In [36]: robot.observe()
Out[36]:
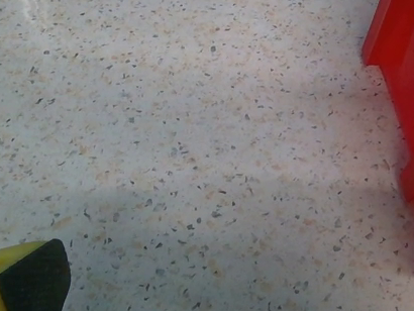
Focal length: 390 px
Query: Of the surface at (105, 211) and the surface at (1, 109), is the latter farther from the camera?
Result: yes
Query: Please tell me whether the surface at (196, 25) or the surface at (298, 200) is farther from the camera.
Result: Looks like the surface at (196, 25).
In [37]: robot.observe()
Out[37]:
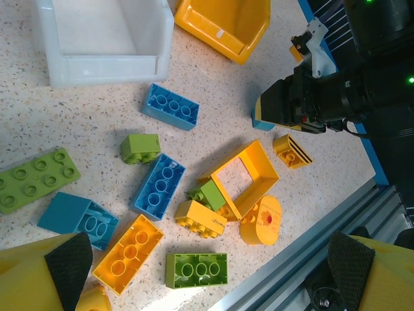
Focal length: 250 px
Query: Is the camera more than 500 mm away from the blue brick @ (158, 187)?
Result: no
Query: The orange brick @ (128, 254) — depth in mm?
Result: That's 227 mm.
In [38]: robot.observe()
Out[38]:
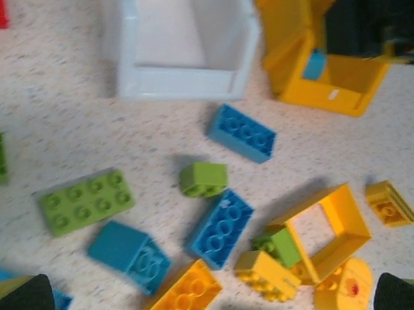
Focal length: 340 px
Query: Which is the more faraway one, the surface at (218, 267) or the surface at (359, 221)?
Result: My answer is the surface at (359, 221).
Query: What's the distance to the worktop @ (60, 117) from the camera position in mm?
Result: About 277 mm.
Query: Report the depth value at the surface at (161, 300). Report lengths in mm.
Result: It's roughly 241 mm from the lens.
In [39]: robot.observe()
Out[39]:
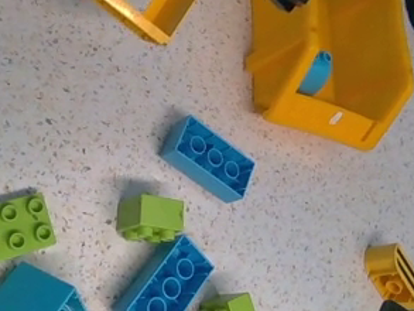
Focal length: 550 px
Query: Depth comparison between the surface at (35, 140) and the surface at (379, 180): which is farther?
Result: I think the surface at (379, 180).
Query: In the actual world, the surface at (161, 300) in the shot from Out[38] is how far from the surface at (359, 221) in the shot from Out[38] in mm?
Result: About 224 mm apart.
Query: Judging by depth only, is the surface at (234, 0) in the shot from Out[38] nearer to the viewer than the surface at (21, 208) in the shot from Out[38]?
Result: no
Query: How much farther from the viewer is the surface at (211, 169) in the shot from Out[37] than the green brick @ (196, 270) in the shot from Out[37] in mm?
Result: The surface at (211, 169) in the shot from Out[37] is farther by 66 mm.
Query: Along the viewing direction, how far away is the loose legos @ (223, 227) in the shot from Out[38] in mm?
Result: Somewhere near 291 mm.
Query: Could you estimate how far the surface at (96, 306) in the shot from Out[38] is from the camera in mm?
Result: 242 mm or so.
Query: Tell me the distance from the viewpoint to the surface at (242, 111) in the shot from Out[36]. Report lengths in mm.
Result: Depth: 209 mm.
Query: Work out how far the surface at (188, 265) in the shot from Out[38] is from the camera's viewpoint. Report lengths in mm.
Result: That's 268 mm.
